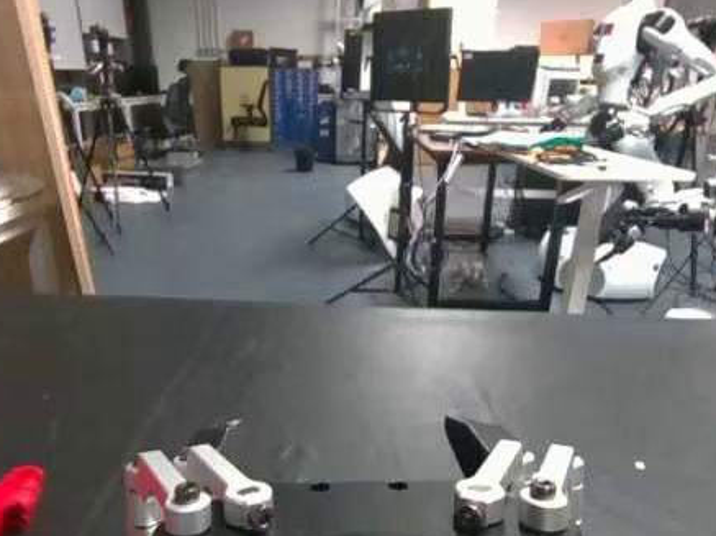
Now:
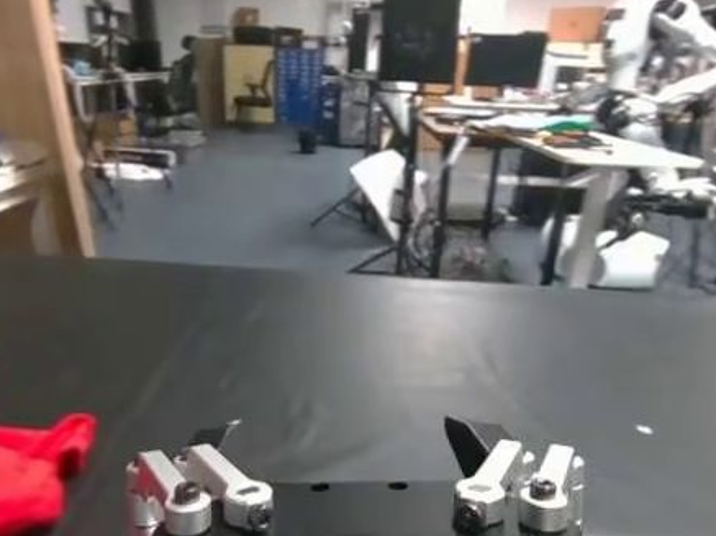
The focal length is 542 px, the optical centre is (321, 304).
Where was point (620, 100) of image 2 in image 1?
[612, 113]
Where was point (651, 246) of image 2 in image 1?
[649, 257]
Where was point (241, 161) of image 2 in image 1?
[239, 181]
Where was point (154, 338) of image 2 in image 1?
[147, 379]
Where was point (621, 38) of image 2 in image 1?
[611, 52]
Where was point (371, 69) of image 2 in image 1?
[364, 89]
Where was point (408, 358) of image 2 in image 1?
[402, 393]
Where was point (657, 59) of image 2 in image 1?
[648, 72]
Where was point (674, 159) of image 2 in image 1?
[668, 173]
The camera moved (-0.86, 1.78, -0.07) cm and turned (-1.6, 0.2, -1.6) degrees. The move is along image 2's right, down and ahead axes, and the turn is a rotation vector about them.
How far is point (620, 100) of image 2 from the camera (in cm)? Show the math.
In image 1: (612, 113)
Lens distortion: small
With the camera's turn undone = (612, 113) rotated by (1.6, -0.2, 1.6) degrees = (618, 104)
Parallax in y = 104 − 100 = 4 px, too small to triangulate
Depth by eye ≈ 226.2 cm
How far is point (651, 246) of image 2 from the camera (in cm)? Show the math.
In image 1: (649, 257)
Lens distortion: small
With the camera's turn undone = (649, 257) rotated by (1.6, -0.2, 1.6) degrees = (649, 251)
Parallax in y = 251 − 246 = 5 px, too small to triangulate
Depth by eye ≈ 254.0 cm
